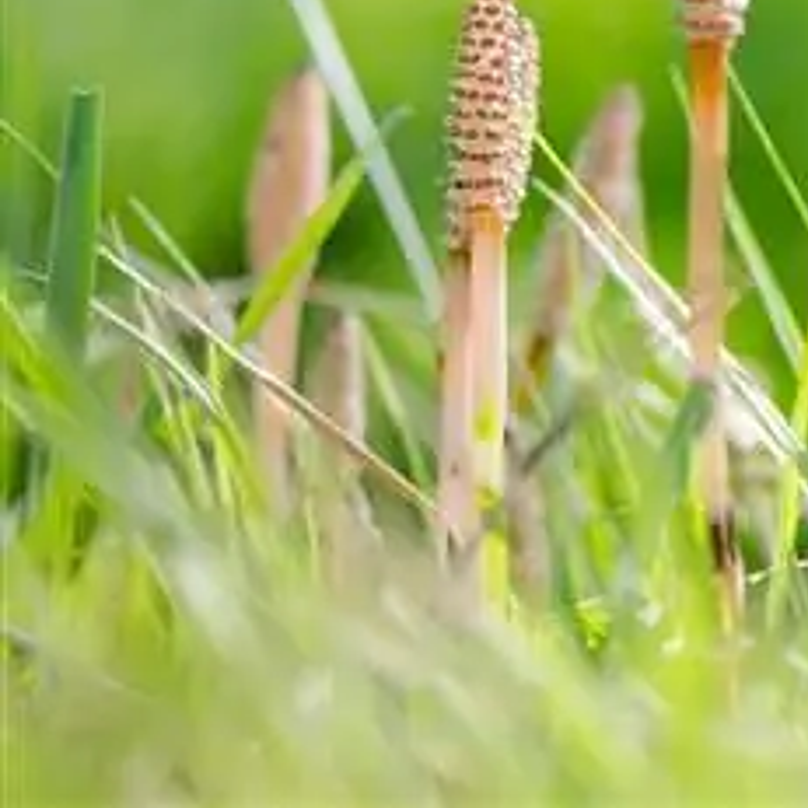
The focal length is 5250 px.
Prompt: From the camera's point of view, is the horsetail cone seen at x=491, y=106 more than 0.3 m away? Yes or no?
Response: Yes

Prompt: Please tell me the depth of the surface at x=400, y=603 as seen from the camera. Give it in m. A rough figure will do.
Response: 0.62

Prompt: i need the depth for the pale stem seen at x=708, y=299
Give it in m. A rough figure will do.
Response: 0.65

Prompt: I need to know: is the surface at x=473, y=519 over 0.4 m from the camera? Yes or no?
Response: Yes

Prompt: How far back from the lens is the surface at x=428, y=603? Give it in m. A rough figure will do.
Response: 0.62

